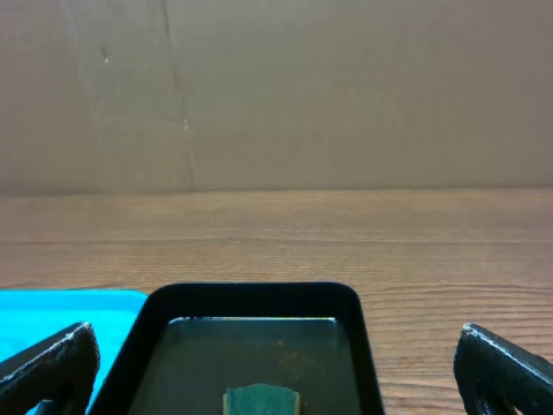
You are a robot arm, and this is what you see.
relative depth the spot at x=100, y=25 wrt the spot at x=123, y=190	-12.6 centimetres
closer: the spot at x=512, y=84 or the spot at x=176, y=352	the spot at x=176, y=352
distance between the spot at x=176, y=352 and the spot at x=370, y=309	18.6 centimetres
